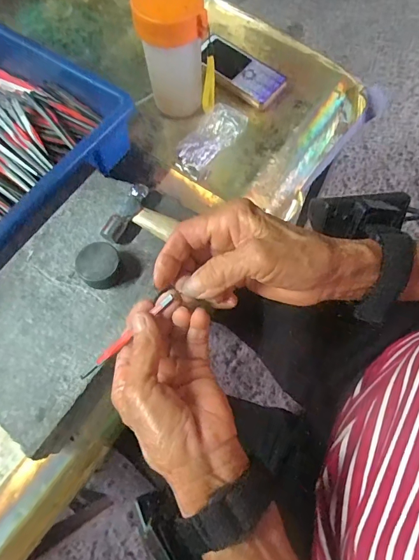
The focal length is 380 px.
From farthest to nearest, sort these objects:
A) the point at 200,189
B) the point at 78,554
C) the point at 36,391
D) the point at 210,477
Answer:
the point at 78,554, the point at 200,189, the point at 36,391, the point at 210,477

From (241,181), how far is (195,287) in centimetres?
23.5

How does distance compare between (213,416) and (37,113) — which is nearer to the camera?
(213,416)

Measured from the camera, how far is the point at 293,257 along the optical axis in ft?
0.746

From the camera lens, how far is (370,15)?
132.2 cm

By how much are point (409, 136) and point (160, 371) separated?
3.877 ft

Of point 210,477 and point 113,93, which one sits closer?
point 210,477

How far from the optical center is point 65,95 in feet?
1.457

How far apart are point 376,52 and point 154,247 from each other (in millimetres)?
1283

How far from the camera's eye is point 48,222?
0.367 meters

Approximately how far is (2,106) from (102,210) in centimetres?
16.8

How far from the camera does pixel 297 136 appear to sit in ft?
1.545

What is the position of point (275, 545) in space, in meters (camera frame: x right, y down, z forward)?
(0.037, 0.149, 0.216)

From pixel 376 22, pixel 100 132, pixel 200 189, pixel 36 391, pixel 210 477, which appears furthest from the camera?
pixel 376 22

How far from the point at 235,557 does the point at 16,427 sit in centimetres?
19.4

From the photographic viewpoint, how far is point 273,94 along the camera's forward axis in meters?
0.471

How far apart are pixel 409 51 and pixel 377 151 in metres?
0.418

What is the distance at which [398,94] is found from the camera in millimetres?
1190

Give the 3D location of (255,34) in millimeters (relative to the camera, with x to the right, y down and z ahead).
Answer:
(62, -331, 517)

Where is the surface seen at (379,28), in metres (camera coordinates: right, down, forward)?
(0.576, -0.849, 1.292)

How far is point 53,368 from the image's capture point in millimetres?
317

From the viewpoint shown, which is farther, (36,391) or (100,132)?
(100,132)

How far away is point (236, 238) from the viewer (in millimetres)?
250
